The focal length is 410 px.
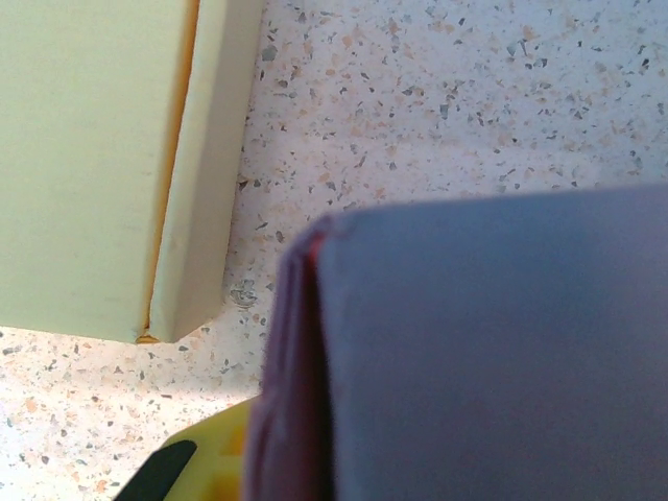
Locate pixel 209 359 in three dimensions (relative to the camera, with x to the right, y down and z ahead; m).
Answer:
(-0.037, 0.032, 0.120)

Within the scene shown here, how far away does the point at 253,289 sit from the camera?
4.73 inches

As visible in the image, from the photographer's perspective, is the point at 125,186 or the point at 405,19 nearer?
the point at 125,186

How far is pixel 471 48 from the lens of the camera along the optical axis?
0.120 metres

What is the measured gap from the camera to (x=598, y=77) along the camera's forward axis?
12.1 cm

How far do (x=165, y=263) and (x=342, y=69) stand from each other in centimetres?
7.8

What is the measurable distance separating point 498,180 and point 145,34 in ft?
0.321

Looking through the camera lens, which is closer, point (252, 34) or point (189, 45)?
point (189, 45)

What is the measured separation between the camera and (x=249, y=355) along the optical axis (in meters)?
0.120

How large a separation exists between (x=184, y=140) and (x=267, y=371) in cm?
6.9

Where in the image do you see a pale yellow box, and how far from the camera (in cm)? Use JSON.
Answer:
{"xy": [94, 156], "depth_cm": 7.7}

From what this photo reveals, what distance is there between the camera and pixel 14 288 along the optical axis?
0.254ft

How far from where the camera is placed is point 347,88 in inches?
4.72

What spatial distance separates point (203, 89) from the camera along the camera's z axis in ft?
0.254

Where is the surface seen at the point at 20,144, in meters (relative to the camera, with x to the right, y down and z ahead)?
(-0.060, -0.020, 0.077)

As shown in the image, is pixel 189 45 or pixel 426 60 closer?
pixel 189 45

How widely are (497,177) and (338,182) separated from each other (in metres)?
0.047

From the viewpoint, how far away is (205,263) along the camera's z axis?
0.308 ft
